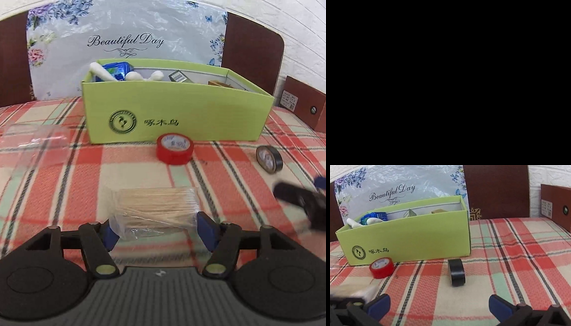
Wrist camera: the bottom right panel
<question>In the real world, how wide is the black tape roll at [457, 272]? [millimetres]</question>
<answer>about 20 mm</answer>
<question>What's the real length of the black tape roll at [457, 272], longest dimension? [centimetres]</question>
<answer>about 4.0 cm</answer>
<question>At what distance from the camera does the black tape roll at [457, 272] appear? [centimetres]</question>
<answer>about 20.7 cm</answer>
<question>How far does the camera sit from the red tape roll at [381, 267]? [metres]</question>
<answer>about 0.256 m</answer>
